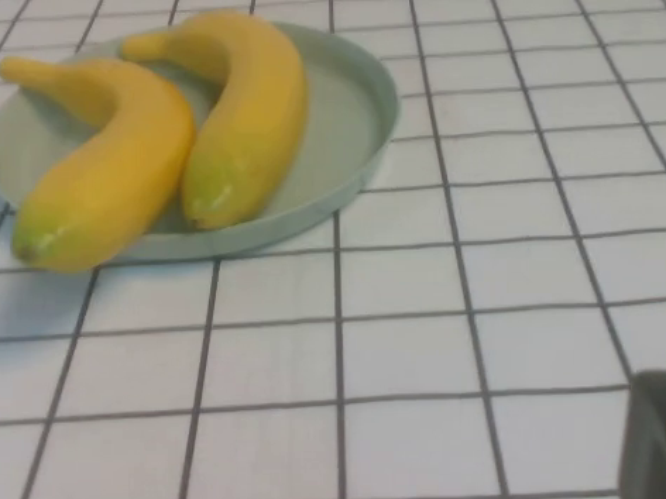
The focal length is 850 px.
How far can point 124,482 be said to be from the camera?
0.909 ft

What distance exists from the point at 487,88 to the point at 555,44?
0.064 metres

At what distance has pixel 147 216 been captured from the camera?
338mm

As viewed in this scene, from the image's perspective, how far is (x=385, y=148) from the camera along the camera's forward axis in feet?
1.287

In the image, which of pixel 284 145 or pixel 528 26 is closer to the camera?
pixel 284 145

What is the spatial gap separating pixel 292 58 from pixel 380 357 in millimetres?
172

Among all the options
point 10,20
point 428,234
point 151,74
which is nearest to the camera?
point 428,234

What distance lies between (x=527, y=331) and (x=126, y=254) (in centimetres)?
16.5

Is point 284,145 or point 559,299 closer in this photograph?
point 559,299

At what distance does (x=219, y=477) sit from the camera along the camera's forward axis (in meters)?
0.275

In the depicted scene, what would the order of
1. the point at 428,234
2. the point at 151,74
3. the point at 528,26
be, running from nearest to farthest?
the point at 428,234 < the point at 151,74 < the point at 528,26

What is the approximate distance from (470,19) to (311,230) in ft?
0.729

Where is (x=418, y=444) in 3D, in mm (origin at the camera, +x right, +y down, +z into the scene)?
(28, 64, 278)

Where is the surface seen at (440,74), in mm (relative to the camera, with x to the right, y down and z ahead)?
(60, -97, 476)

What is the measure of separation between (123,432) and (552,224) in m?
0.193

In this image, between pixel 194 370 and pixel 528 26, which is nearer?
pixel 194 370

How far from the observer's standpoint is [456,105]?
1.468 ft

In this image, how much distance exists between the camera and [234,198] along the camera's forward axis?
34.7 centimetres

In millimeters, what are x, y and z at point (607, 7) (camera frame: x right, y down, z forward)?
(167, -147, 523)

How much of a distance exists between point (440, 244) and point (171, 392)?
127 mm

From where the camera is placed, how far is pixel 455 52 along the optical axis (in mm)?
494

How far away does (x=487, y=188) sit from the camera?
387 mm

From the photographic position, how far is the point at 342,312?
1.086 ft
